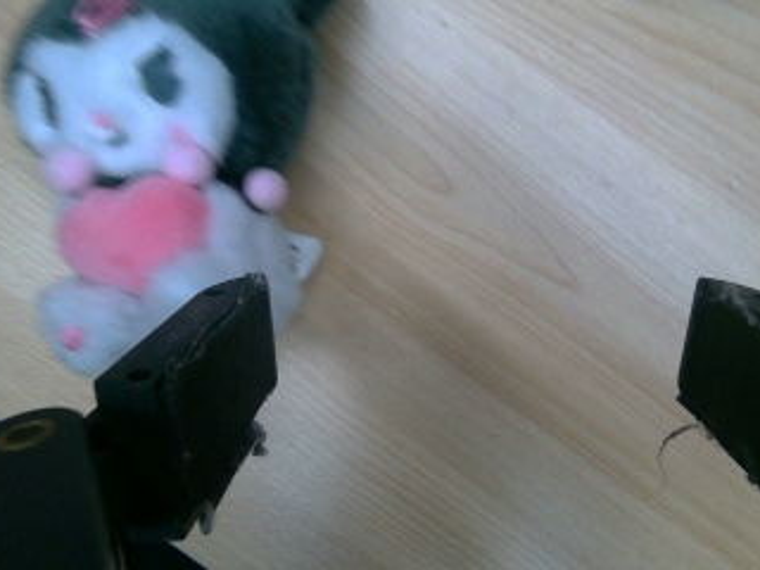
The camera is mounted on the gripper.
Operator: If an outpainting tool extended the scene outward past the pink heart, away from the pink pom-pom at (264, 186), which border would grow, right or left?
Robot: left
Operator: Sweeping across the picture rightward, which of the pink heart or the pink pom-pom gets touched first?
Robot: the pink heart
Operator: Is it false that the pink pom-pom is bigger than the pink heart in real life?
Robot: yes
Operator: After a left-right mirror of this image, would the plush toy sit in the right or left half?
Robot: right
Operator: If the pink heart were laid flat and centered on top of the pink pom-pom, would it overhang the edges?
Robot: yes
Operator: Panning which way, right or left, would be a mistake if you want the plush toy centred in the shot?
Robot: right
